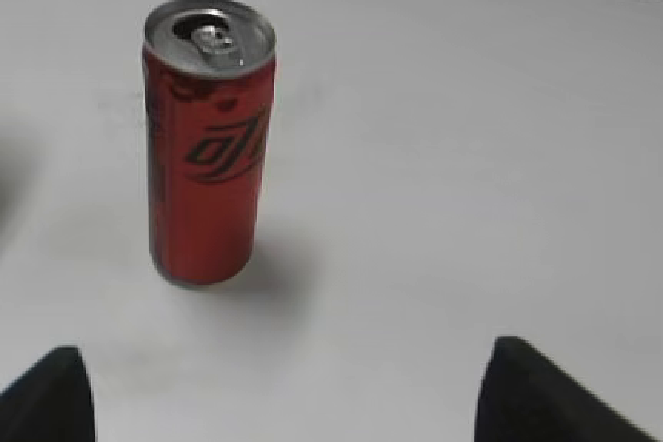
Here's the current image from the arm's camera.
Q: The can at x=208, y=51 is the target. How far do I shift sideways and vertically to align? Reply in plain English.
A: Shift 0.028 m to the left and 0.021 m up.
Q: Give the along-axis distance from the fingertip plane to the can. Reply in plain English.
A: That'd be 0.199 m.
